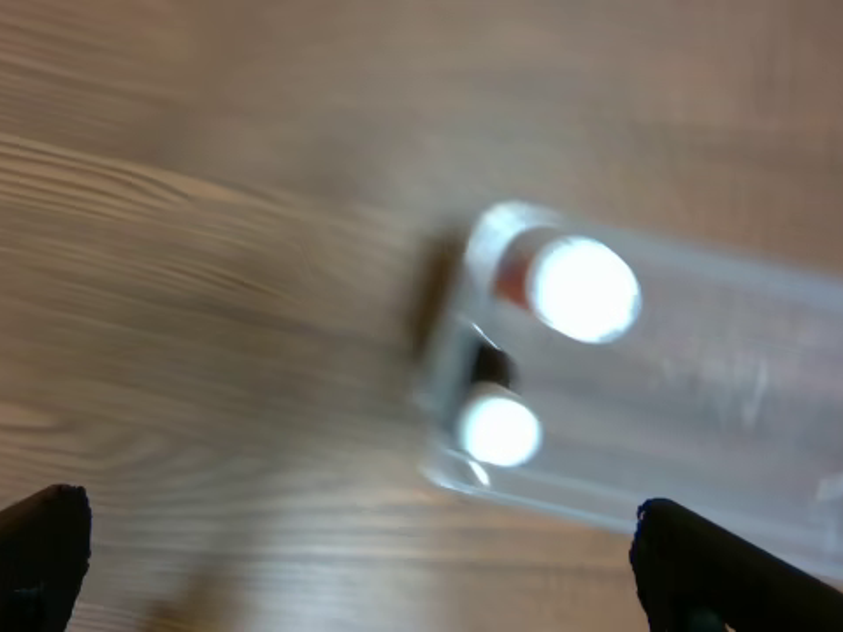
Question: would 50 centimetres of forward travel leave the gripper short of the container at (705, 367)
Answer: No.

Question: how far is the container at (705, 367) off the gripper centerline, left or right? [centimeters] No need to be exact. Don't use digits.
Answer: Twenty-two centimetres right.

